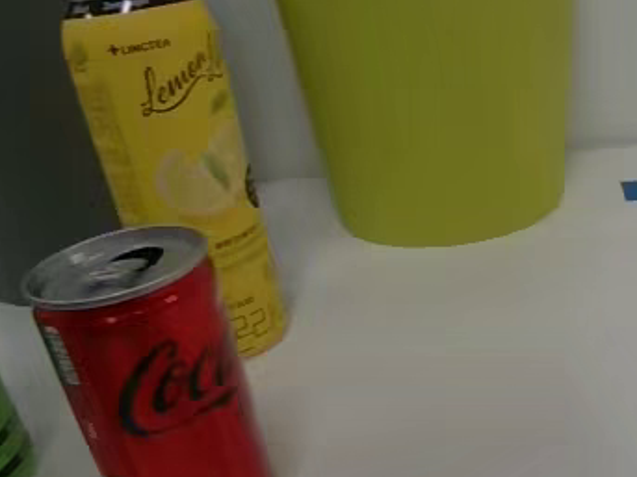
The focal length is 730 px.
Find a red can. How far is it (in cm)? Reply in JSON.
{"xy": [153, 401], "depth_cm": 20.5}
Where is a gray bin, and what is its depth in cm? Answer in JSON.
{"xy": [26, 86], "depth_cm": 38.2}
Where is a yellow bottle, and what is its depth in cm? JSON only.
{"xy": [173, 158], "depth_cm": 30.6}
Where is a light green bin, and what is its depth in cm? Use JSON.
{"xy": [435, 12], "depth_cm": 38.1}
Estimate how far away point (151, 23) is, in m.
0.285
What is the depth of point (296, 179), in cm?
62.5
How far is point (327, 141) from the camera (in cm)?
45.9
